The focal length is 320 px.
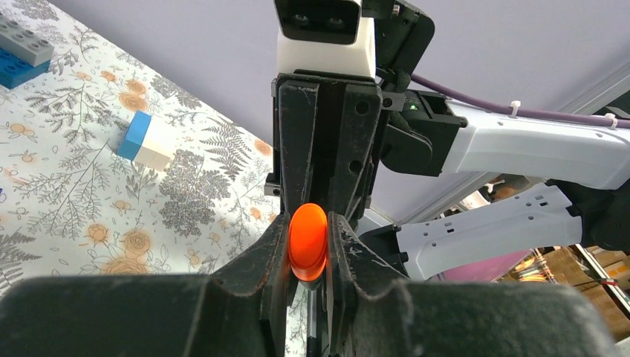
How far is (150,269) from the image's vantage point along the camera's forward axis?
345mm

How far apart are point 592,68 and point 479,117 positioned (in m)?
0.483

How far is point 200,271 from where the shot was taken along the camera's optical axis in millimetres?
384

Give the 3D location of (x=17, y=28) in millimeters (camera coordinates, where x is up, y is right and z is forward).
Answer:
(181, -354, 376)

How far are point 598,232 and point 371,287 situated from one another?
1.267 feet

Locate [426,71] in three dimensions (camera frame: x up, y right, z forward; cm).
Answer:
(20.4, 20.1, 58.5)

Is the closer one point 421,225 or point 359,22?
point 359,22

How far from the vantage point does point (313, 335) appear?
0.433m

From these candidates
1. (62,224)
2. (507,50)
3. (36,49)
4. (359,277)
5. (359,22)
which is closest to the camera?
(359,277)

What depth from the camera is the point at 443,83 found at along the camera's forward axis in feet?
1.968

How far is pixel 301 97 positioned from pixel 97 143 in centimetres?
34.8

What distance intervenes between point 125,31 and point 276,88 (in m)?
0.522

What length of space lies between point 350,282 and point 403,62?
222 mm

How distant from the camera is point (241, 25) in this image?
0.544 meters

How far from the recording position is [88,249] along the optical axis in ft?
1.039

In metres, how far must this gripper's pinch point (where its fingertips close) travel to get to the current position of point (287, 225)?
0.028

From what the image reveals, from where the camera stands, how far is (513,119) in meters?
0.298

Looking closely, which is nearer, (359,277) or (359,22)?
(359,277)

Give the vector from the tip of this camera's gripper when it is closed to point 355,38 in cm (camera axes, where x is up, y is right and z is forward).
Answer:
(9.5, 2.3, 2.0)

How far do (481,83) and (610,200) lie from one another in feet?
1.148

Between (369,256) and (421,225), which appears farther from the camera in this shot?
(421,225)

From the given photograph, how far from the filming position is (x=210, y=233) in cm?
42.6

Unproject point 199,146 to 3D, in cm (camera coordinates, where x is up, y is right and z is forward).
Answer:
(5.8, -19.1, 52.0)

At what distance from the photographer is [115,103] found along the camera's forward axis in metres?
0.458

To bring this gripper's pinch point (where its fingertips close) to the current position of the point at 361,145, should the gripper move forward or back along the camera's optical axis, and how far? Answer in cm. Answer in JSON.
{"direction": "forward", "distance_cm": 2.9}

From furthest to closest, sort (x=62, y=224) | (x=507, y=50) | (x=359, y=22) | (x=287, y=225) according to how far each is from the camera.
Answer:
(x=507, y=50) → (x=62, y=224) → (x=359, y=22) → (x=287, y=225)

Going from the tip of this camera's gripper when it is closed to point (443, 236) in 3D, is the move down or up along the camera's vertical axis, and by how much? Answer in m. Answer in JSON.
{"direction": "down", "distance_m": 0.048}
